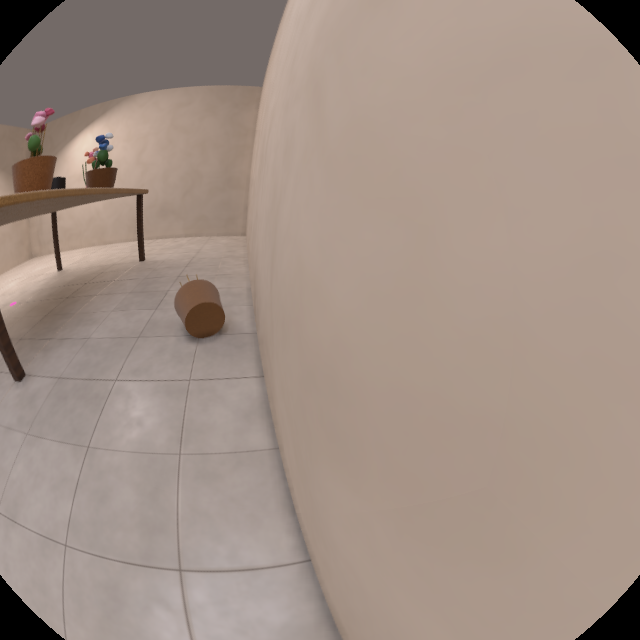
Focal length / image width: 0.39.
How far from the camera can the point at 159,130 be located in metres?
2.523

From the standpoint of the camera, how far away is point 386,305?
12.4cm

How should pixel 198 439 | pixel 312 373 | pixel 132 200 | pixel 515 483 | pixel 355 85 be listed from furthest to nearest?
pixel 132 200 → pixel 198 439 → pixel 312 373 → pixel 355 85 → pixel 515 483

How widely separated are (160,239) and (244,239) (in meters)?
1.506

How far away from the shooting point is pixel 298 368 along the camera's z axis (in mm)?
323

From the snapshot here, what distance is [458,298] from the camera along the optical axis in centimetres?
7.8

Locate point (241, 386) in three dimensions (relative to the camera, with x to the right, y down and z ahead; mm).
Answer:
(-275, 233, 812)

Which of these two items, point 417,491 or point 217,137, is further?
point 217,137

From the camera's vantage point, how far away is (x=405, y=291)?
108 mm

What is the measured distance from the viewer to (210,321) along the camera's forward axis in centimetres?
102.2

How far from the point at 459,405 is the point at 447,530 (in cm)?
6.1

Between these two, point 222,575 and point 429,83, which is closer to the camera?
point 429,83

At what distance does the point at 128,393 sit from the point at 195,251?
2374 mm

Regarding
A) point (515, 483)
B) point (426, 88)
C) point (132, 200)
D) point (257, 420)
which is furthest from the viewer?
point (132, 200)

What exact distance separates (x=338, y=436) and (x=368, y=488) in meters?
0.058

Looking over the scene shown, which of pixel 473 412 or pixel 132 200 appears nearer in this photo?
pixel 473 412

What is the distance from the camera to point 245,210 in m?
3.666

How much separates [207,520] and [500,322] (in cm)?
63.2

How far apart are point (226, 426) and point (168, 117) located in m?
4.545

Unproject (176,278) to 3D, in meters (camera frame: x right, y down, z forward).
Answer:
(-1.145, -0.331, 1.721)

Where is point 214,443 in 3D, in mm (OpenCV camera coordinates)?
(-294, 344, 584)

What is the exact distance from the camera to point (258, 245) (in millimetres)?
974

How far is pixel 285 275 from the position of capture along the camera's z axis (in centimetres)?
39.0
